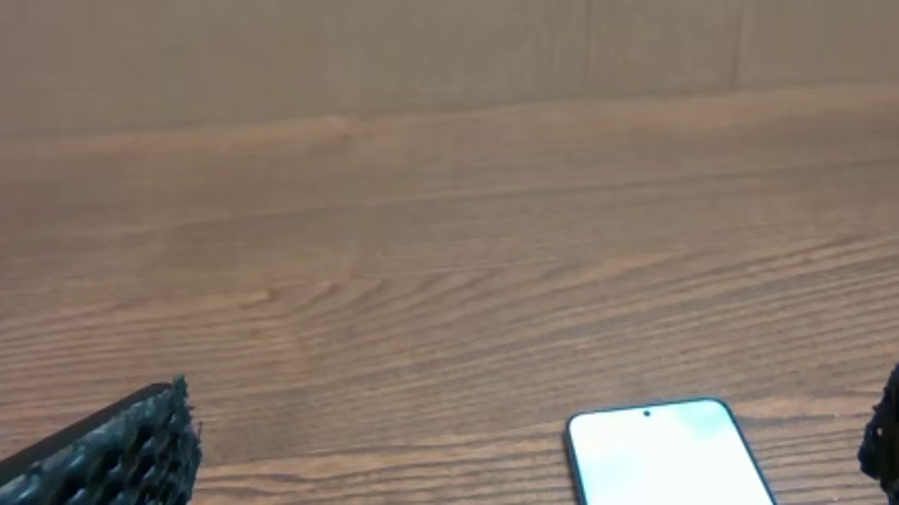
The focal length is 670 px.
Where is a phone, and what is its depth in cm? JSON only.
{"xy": [671, 483], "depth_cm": 26.8}
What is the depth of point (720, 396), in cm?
31.7
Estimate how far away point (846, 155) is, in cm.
52.7
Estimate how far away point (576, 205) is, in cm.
46.8
